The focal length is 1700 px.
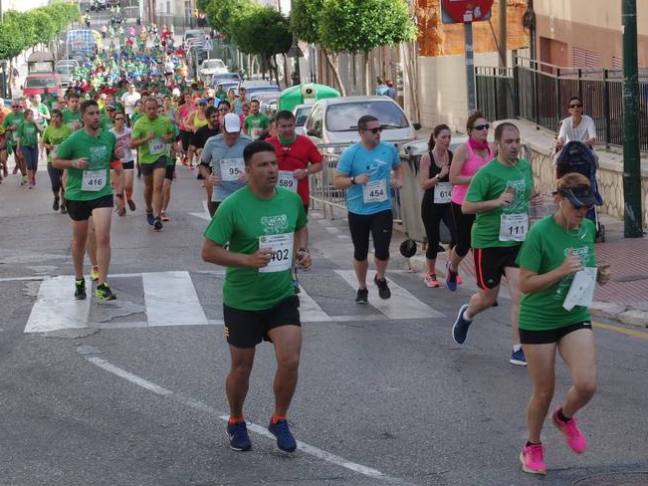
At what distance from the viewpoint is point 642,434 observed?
32.5 feet

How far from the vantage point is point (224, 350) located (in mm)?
13273

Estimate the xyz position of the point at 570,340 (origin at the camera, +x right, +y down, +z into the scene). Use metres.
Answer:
(1.33, 0.52, 9.09)

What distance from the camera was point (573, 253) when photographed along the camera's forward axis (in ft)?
29.1

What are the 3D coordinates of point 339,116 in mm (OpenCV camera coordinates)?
(268, -2132, 28496)

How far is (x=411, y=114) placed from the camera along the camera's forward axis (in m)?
55.9

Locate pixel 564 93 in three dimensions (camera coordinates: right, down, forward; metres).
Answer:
(3.38, -2.11, 23.69)

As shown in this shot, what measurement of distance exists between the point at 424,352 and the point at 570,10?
22957 millimetres

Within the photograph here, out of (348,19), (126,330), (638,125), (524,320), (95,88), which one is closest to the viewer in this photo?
(524,320)

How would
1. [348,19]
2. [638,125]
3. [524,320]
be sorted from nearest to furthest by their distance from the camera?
[524,320], [638,125], [348,19]

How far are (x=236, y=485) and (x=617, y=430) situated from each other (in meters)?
2.44

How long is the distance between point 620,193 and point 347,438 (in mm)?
10956

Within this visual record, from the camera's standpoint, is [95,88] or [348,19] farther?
[95,88]

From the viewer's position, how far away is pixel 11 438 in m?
10.4

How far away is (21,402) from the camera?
11462 millimetres

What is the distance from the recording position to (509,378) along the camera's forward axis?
11.8 m

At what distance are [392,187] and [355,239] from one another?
28.3 inches

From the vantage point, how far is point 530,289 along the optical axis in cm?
896

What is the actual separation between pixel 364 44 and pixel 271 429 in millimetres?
44867

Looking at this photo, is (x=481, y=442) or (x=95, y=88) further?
(x=95, y=88)

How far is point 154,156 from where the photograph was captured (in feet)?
76.2

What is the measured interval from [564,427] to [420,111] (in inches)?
1795

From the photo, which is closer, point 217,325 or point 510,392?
point 510,392
